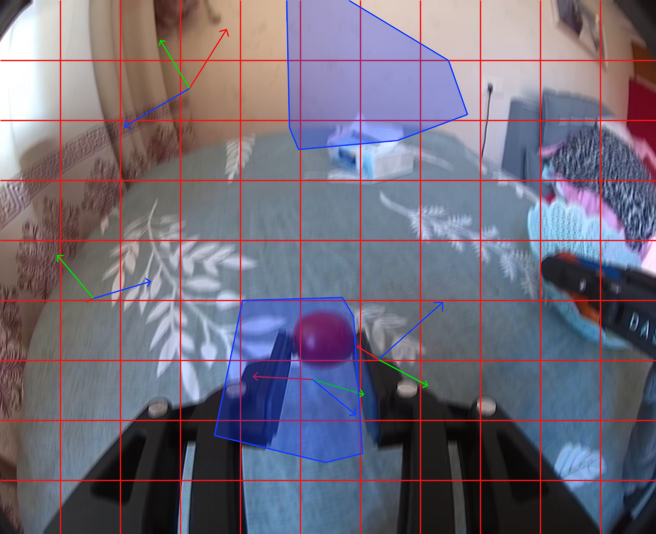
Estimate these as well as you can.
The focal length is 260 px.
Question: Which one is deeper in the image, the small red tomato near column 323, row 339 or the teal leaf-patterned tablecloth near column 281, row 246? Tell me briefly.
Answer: The teal leaf-patterned tablecloth lies farther out.

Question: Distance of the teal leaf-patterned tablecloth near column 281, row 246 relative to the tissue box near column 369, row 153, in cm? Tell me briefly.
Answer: Roughly 19.6 cm in a straight line.

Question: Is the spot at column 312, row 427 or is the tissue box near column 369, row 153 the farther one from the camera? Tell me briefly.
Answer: The tissue box near column 369, row 153 is more distant.

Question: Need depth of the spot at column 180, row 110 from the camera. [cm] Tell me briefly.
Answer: About 80.3 cm.

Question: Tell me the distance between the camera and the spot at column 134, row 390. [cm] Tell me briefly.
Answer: About 15.5 cm from the camera.

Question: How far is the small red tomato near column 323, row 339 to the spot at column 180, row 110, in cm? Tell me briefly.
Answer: 112.4 cm or so.

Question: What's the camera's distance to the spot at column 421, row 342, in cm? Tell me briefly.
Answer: Estimated at 19.1 cm.

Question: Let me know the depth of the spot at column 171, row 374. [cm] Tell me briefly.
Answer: Approximately 17.2 cm.

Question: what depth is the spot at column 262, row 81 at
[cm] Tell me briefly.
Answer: It's 87.5 cm away.

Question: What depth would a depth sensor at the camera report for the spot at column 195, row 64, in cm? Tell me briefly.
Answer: Somewhere near 74.5 cm.

